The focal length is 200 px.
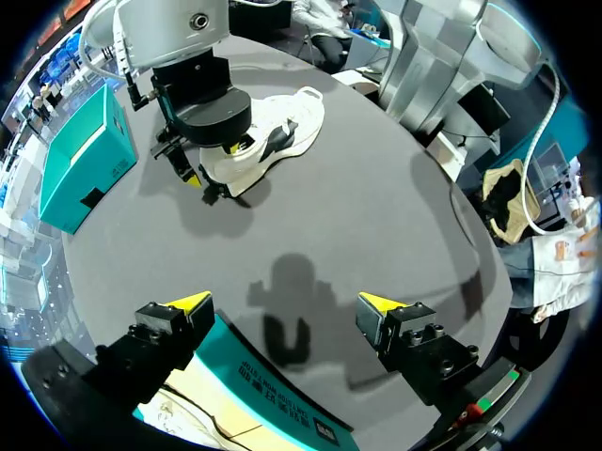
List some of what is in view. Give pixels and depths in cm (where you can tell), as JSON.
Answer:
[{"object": "white shoe", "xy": [282, 131], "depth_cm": 31.3}, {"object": "beige shoe", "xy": [202, 408]}]

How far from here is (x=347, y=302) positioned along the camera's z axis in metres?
0.31

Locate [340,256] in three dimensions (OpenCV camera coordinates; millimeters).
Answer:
(77, 53, 329)

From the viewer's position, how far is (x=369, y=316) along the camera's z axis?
0.09 m

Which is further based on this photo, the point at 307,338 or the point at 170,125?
the point at 307,338

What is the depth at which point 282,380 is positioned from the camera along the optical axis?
0.26 meters

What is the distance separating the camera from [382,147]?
41.2 cm

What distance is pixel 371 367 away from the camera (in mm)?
270

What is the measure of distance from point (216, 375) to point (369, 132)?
21.00 inches

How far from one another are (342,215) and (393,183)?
14.8 centimetres

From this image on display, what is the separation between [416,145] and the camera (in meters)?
0.43

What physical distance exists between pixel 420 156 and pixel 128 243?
2.327 ft

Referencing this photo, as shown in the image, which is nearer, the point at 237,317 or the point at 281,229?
the point at 237,317

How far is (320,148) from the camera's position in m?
0.39

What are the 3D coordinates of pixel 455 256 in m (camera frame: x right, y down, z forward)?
(0.372, 0.074, 0.344)

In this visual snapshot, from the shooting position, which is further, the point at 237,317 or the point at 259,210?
the point at 259,210

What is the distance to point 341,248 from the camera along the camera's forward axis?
1.094 feet

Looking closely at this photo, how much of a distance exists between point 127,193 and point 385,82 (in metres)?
1.02
